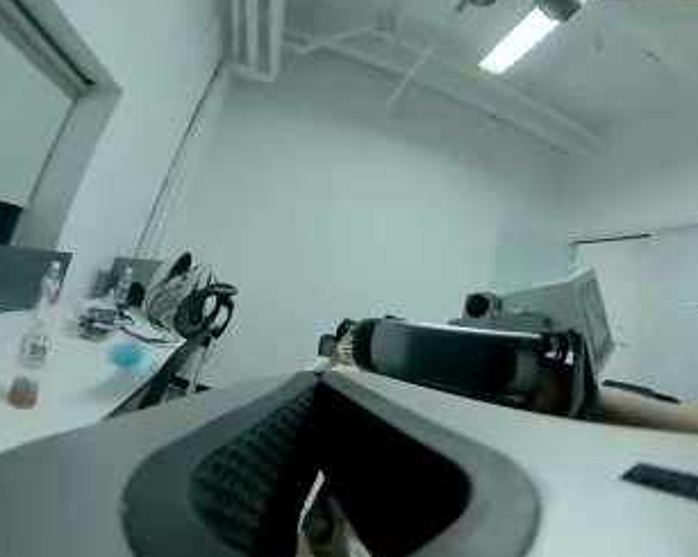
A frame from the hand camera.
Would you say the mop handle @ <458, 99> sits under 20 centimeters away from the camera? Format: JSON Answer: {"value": null}
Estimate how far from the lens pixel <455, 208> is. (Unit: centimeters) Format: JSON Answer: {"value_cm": 315}
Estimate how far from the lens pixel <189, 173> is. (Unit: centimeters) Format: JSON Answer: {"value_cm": 244}
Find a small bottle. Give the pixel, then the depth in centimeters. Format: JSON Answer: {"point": [32, 360], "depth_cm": 57}
